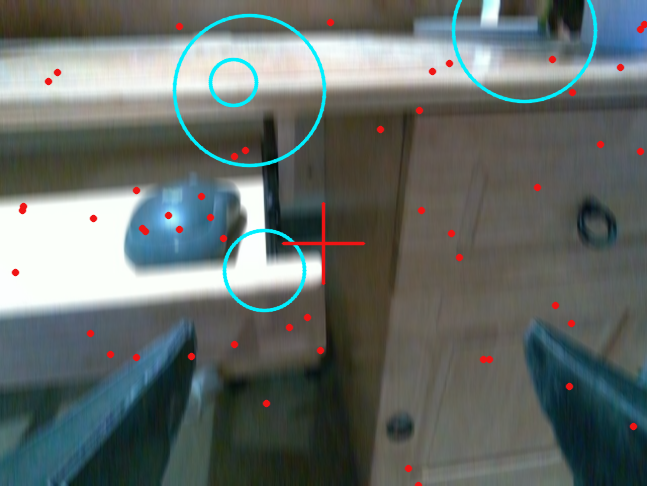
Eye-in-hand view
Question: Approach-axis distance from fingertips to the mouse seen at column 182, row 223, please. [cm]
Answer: 11.2 cm

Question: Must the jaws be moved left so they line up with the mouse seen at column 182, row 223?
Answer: yes

